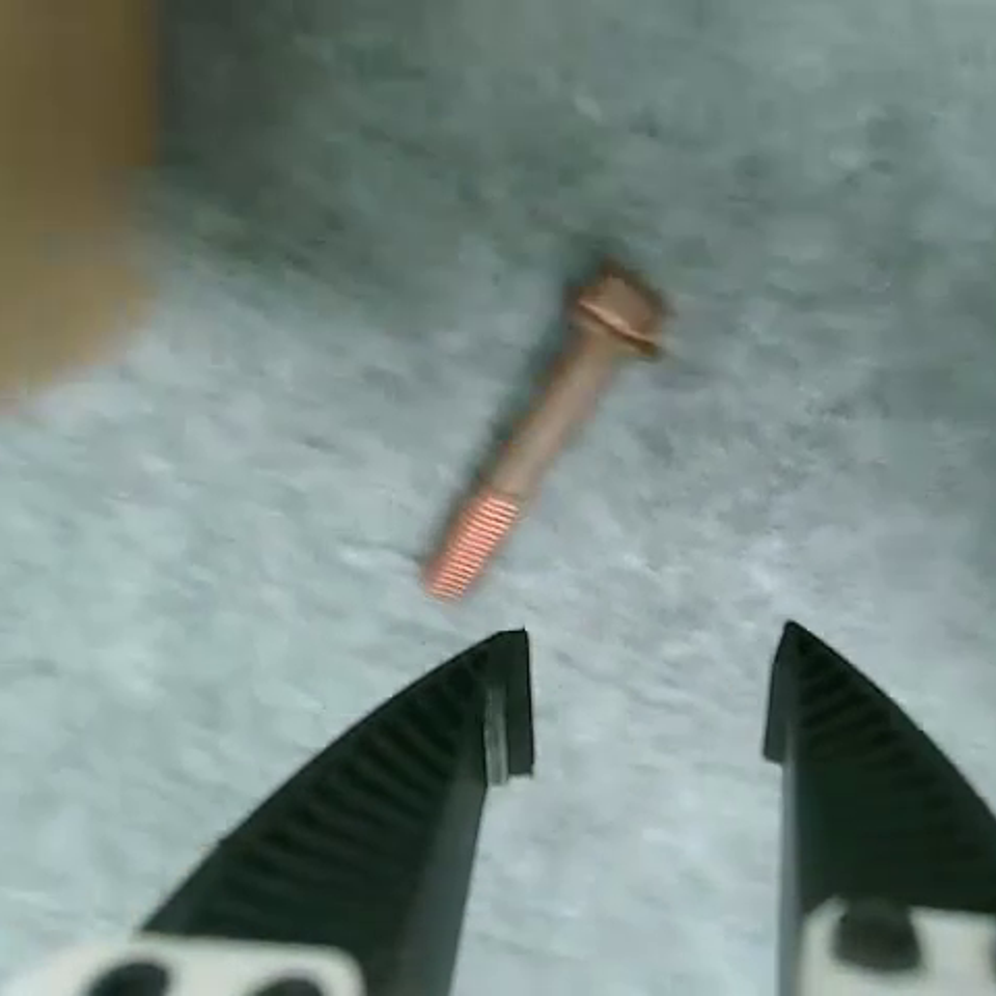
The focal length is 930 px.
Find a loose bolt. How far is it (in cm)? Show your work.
Pixel: (552, 426)
Edge pixels: (444, 539), (646, 289)
Apparent size = √((646 - 444)² + (539 - 289)²) = 321 px
Actual size ≈ 6.5 cm
Distance = focal length · actual size / apparent size = 930 · 6.5 / 321 = 18.8 cm
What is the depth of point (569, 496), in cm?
18.8
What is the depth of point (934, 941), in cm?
7.6
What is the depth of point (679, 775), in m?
0.21
